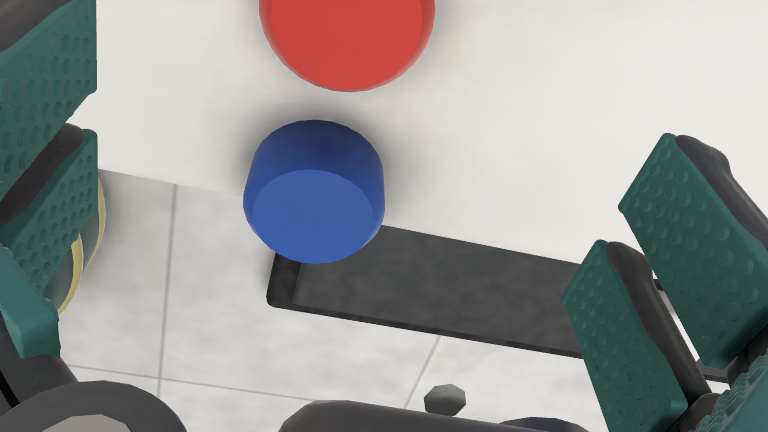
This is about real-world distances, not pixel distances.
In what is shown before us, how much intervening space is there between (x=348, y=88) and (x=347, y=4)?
24mm

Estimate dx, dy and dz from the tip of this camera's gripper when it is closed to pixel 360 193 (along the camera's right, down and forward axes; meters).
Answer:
(-0.004, 0.003, 0.066)

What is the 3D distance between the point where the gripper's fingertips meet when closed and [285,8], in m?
0.057

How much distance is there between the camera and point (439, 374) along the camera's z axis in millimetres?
1502

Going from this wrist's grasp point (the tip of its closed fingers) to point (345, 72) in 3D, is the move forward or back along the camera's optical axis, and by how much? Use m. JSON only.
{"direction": "forward", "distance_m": 0.040}

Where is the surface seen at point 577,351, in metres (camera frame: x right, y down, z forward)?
(0.409, 0.286, 1.327)

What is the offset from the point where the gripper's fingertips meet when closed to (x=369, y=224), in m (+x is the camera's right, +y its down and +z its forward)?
(-0.002, 0.013, 0.074)

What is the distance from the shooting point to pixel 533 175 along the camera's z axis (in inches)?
8.99

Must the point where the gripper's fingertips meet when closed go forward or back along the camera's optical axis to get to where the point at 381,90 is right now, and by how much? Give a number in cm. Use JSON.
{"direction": "forward", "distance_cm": 7.0}

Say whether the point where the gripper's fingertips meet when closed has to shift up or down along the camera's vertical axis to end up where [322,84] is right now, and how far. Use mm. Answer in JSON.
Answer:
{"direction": "up", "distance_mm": 27}

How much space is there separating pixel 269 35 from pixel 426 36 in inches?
1.70

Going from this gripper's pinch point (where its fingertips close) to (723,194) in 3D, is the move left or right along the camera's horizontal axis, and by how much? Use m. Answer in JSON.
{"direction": "right", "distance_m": 0.064}

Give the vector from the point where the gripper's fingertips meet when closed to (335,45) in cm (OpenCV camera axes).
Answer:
(-1.0, -3.6, 3.5)

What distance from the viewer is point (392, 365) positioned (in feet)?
4.846

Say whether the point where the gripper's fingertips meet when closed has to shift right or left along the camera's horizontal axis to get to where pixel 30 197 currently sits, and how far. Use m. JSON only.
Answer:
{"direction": "left", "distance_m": 0.058}

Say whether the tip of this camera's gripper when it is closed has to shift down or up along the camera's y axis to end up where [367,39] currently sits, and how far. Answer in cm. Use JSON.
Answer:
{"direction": "up", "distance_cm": 3.8}

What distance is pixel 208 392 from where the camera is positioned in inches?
60.14

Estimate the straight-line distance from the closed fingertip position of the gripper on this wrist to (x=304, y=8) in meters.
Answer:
0.056

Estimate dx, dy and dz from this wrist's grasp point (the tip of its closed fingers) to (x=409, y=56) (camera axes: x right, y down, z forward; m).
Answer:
(0.010, -0.034, 0.037)

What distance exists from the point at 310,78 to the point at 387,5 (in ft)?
0.098
